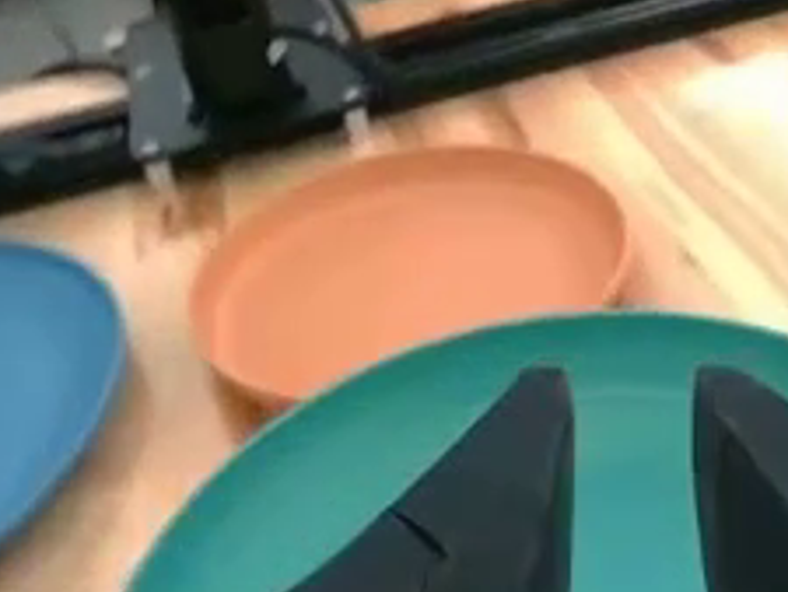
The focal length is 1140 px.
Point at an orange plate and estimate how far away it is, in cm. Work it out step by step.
Pixel: (432, 243)
Endpoints: (193, 322), (611, 193)
Size in pixels = √((611 - 193)² + (322 - 193)²) = 437 px
Real size ≈ 18.8 cm
Depth = focal length × real size / size in pixels = 1140 × 18.8 / 437 = 49.0 cm
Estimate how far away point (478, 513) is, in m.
0.074
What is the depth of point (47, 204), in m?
0.598
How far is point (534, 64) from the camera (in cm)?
65.4
